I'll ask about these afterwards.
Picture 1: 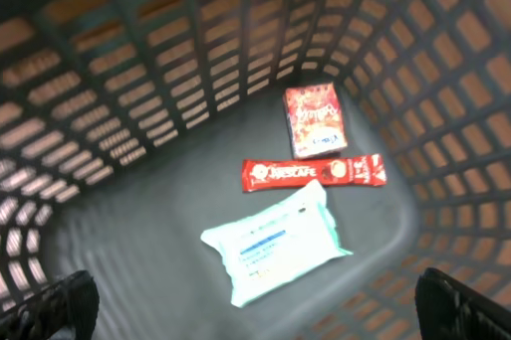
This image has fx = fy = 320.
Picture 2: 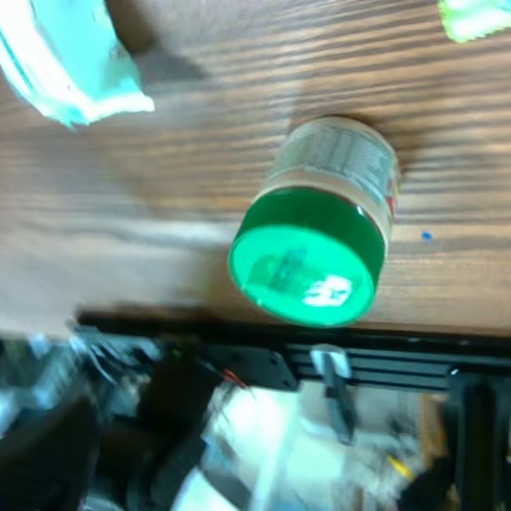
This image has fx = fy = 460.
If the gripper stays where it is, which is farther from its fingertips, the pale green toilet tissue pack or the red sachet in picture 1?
the red sachet
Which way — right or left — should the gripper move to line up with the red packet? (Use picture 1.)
right
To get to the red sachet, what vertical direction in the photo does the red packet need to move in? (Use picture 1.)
down
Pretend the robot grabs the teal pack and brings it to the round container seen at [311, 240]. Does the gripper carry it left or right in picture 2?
left
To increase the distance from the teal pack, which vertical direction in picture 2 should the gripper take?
down
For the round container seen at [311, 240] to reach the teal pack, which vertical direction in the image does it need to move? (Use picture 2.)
up
